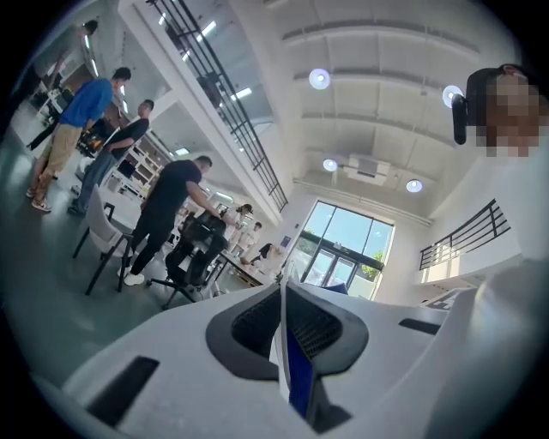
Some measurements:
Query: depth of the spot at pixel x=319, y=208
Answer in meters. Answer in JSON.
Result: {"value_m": 5.81}
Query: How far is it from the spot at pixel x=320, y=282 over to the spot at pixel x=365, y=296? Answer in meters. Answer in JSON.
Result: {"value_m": 1.71}
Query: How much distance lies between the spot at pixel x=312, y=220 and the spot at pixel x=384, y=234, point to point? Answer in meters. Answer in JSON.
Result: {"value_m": 3.05}
